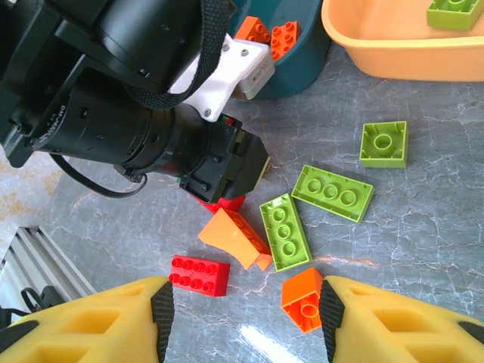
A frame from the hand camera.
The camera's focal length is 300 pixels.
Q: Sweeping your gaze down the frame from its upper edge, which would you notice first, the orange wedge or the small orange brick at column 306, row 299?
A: the orange wedge
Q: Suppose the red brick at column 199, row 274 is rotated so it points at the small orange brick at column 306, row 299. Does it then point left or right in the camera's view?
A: right
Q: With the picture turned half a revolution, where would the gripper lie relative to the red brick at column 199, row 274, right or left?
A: left
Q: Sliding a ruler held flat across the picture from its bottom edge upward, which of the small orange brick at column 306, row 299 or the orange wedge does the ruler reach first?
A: the small orange brick
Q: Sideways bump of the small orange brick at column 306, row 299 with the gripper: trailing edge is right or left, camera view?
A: left
